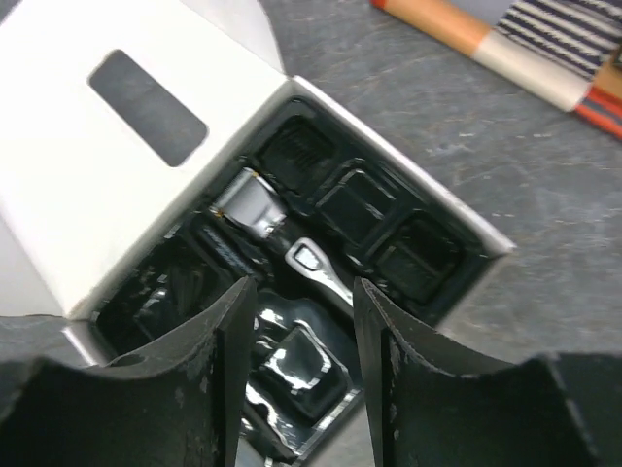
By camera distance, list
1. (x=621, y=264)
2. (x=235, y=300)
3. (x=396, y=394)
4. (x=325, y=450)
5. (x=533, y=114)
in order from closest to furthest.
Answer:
(x=396, y=394), (x=235, y=300), (x=325, y=450), (x=621, y=264), (x=533, y=114)

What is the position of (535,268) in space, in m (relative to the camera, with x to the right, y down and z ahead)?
(0.182, 0.027, 0.304)

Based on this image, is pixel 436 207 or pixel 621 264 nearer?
pixel 436 207

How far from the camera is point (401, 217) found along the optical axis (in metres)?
0.278

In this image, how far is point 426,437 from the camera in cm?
6.3

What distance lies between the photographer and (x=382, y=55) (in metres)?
0.354

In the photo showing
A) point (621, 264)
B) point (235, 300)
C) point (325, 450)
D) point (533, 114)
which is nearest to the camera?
point (235, 300)

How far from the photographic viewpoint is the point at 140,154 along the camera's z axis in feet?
1.032

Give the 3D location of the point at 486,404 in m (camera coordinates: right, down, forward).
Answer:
(0.022, 0.021, 0.047)

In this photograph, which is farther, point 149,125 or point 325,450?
point 149,125

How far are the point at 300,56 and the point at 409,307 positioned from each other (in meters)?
0.257

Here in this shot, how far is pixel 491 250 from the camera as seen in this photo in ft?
0.847

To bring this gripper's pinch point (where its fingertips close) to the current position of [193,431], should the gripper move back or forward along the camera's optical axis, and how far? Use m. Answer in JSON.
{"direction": "back", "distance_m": 0.078}

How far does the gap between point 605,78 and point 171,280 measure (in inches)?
15.44

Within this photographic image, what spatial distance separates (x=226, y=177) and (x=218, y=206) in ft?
0.082

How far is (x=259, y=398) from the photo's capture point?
272 millimetres

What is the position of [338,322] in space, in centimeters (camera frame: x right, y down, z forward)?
(2.1, 6.4, 27.4)

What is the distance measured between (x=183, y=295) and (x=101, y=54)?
0.239m

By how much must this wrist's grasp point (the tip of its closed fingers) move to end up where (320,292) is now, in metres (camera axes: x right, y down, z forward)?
(0.010, 0.022, 0.132)

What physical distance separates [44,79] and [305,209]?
0.287 meters

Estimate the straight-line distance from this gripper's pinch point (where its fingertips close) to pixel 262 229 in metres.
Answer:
0.152

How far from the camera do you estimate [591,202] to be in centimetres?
30.5

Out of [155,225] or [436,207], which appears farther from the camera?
[155,225]

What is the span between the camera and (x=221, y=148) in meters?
0.300

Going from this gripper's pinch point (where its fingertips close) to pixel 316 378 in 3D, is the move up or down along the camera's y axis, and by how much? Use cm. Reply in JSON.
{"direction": "down", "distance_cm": 8.4}

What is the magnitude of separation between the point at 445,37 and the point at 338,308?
0.254 meters

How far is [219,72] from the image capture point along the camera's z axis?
0.315m
